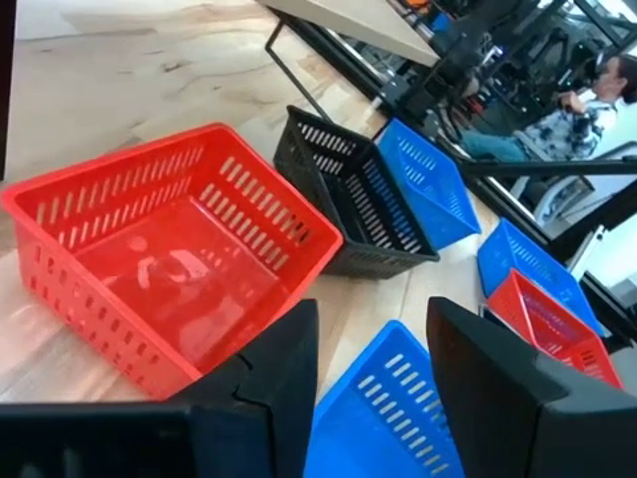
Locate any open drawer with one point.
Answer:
not in this picture
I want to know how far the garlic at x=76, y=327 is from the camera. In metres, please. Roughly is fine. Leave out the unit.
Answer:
not found
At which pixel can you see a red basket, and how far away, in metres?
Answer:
x=171, y=259, 0.27 m
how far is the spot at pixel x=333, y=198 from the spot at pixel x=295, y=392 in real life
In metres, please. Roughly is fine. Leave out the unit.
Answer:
0.38
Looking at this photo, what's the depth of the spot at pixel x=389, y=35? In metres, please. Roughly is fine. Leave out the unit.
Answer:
0.37
